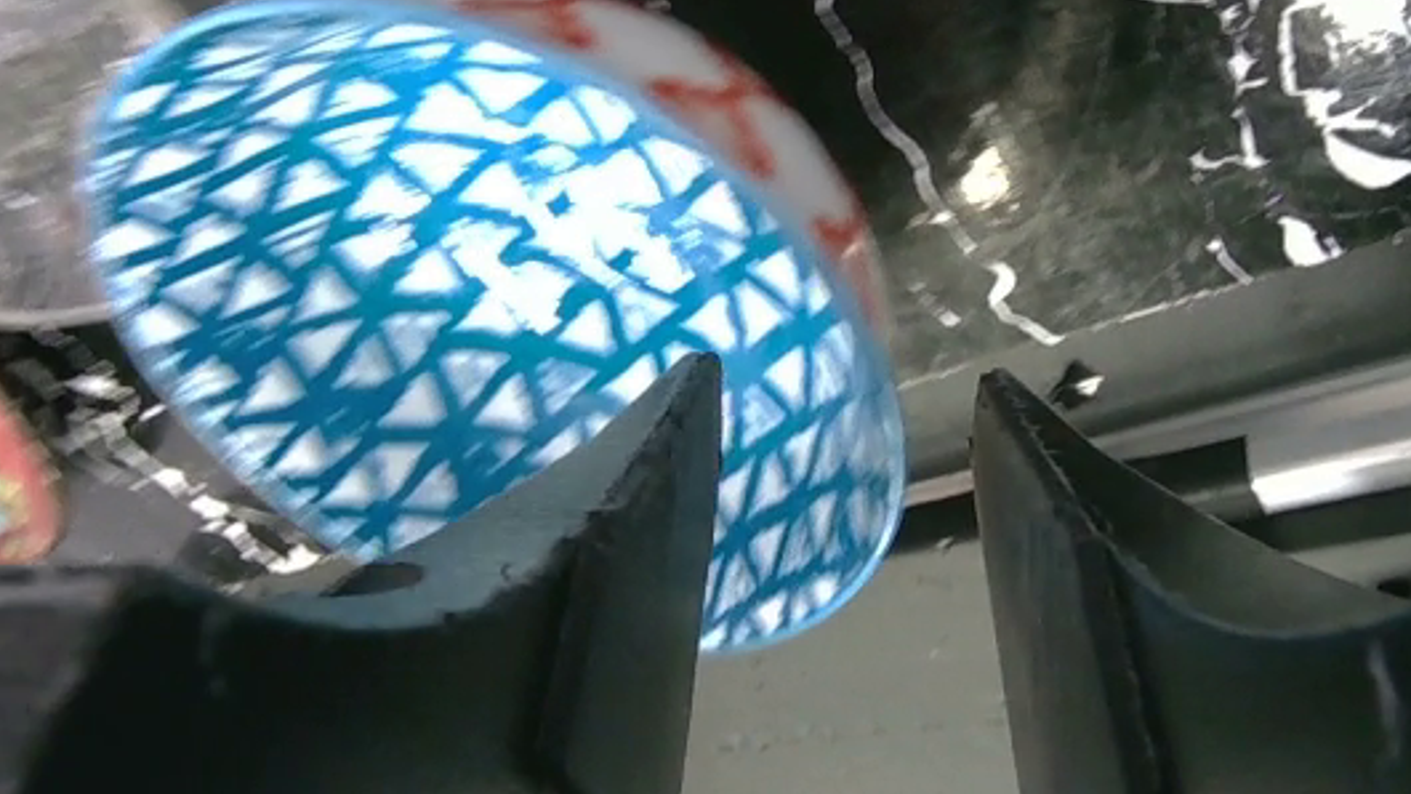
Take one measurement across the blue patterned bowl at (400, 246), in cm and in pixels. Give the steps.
True size: about 11.1 cm
Edge pixels: (89, 202), (895, 412)
Size in pixels = sqrt((895 - 89)^2 + (412 - 202)^2) = 833 px
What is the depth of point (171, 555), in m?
0.328
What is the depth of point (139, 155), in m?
0.135
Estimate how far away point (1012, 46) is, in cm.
15.6
